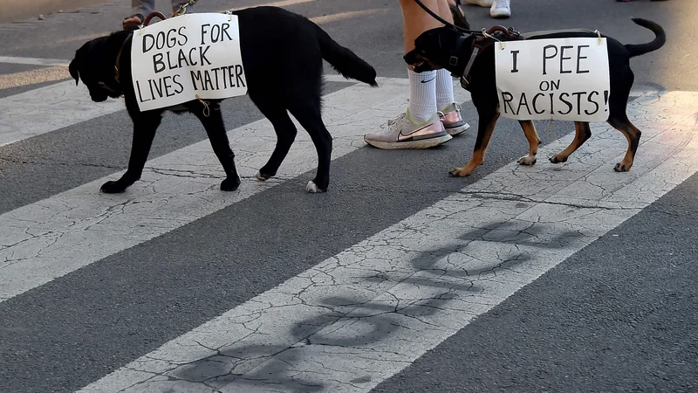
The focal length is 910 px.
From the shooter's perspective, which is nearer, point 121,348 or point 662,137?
point 121,348

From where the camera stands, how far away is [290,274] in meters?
3.94

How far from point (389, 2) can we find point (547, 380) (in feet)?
26.6

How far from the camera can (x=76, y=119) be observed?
6.74m

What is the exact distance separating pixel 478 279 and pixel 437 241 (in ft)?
1.58

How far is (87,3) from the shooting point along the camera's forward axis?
11.4 m

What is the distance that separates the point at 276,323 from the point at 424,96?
267 centimetres

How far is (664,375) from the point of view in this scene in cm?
297

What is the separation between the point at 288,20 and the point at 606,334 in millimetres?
2402

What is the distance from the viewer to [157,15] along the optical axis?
496 centimetres

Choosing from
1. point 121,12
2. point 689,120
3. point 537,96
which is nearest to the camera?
point 537,96

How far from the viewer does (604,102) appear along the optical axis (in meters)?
4.72

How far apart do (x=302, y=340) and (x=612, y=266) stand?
1394 mm

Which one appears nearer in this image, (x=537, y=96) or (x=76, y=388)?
(x=76, y=388)

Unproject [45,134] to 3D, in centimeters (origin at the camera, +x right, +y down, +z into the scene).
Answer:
(-213, -43, 638)

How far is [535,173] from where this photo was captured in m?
5.12

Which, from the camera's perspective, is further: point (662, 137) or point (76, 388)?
point (662, 137)

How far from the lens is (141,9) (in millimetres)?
7859

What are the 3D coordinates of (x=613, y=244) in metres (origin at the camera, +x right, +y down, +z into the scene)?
(1.18, 0.22, 4.04)

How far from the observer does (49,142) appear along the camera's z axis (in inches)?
244

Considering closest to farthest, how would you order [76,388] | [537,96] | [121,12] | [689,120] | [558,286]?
[76,388], [558,286], [537,96], [689,120], [121,12]

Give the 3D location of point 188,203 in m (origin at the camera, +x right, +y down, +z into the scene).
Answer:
(-0.87, 0.04, 4.96)

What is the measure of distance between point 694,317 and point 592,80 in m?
1.70
